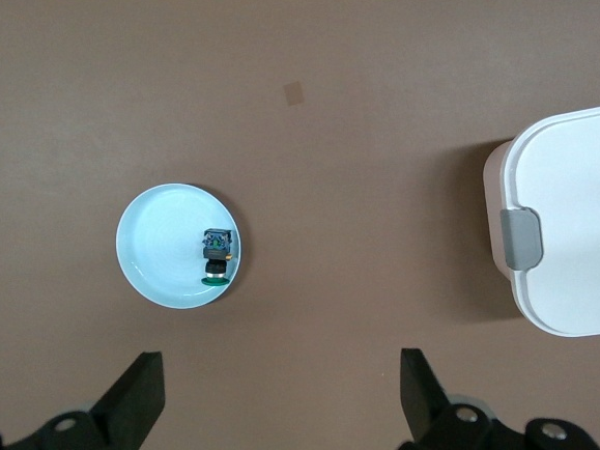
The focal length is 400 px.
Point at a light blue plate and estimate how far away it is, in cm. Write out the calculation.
Pixel: (163, 224)
Edge pixels: (178, 184), (178, 308)
Span in the image = 308 - 184 = 124 px
Actual span ≈ 18.3 cm
Distance = focal length × actual span / span in the image = 400 × 18.3 / 124 = 59.0 cm
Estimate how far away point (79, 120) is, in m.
0.585
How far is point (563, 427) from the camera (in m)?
0.094
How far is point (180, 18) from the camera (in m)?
0.558
